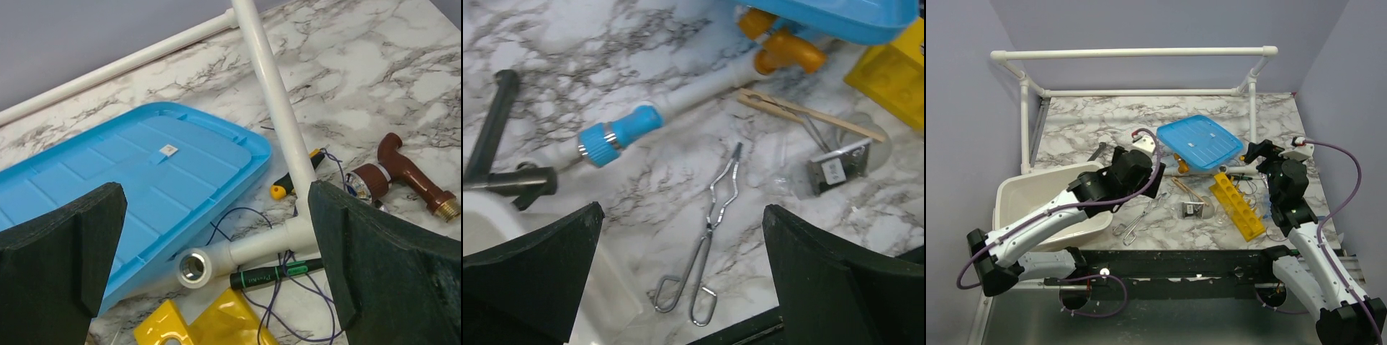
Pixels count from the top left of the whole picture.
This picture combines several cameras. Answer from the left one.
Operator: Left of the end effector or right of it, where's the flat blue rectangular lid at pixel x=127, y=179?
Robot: Easy: left.
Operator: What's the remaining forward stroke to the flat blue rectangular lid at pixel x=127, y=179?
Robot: About 13.3 centimetres.
